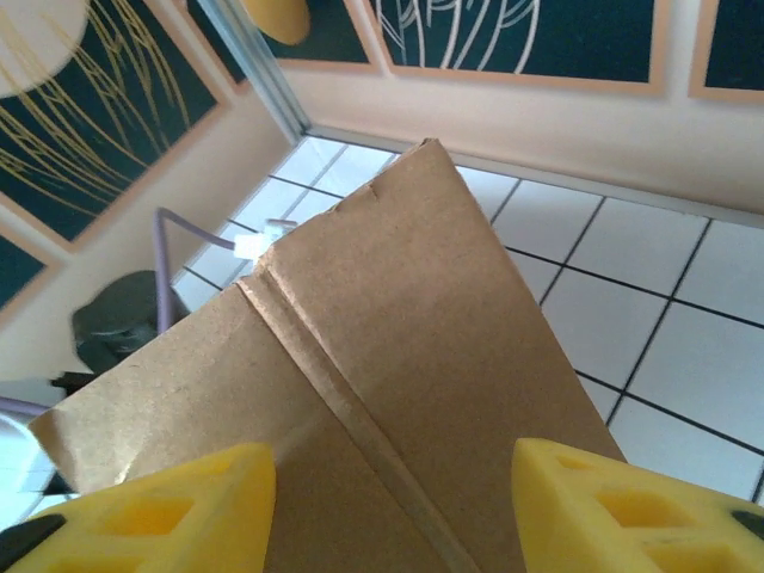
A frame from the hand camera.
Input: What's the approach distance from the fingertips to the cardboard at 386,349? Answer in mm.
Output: 20 mm
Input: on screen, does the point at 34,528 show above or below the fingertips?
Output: below
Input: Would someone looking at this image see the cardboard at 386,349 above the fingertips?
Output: yes
